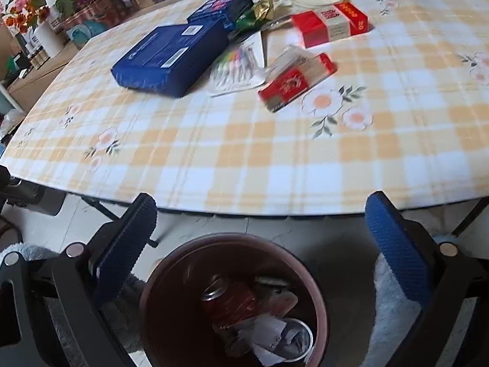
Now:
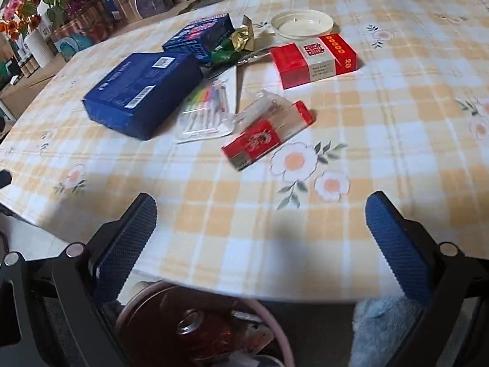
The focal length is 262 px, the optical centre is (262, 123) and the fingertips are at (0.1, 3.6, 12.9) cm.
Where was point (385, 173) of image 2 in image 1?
[401, 108]
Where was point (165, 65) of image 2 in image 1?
[194, 32]
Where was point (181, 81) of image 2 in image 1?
[211, 45]
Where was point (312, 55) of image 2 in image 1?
[329, 19]
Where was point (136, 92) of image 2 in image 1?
[170, 55]
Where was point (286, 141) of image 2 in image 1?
[313, 87]
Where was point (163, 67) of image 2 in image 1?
[192, 34]
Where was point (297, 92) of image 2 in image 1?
[317, 50]
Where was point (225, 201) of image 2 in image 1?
[264, 137]
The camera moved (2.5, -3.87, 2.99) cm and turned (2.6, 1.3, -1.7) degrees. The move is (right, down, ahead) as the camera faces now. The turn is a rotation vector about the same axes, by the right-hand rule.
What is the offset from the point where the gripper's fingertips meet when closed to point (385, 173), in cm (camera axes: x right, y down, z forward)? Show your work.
Match in image 1: (401, 108)
Lens distortion: too large to triangulate
Depth by eye ≈ 18.3 cm
Right of the camera ≈ 9.5 cm
Down from the camera ≈ 3.9 cm
From the fingertips = (right, down, depth) − fingertips = (9.5, 3.9, 18.3) − (0.1, 3.6, 12.9) = (9.4, 0.3, 5.4) cm
Between the fingers? no
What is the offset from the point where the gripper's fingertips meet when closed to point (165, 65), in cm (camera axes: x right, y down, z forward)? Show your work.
Match in image 1: (194, 32)
Lens distortion: too large to triangulate
Depth by eye ≈ 30.8 cm
Right of the camera ≈ -12.2 cm
Down from the camera ≈ -7.2 cm
From the fingertips = (right, down, depth) − fingertips = (-12.2, -7.2, 30.8) − (0.1, 3.6, 12.9) = (-12.3, -10.8, 17.9) cm
Between the fingers? no
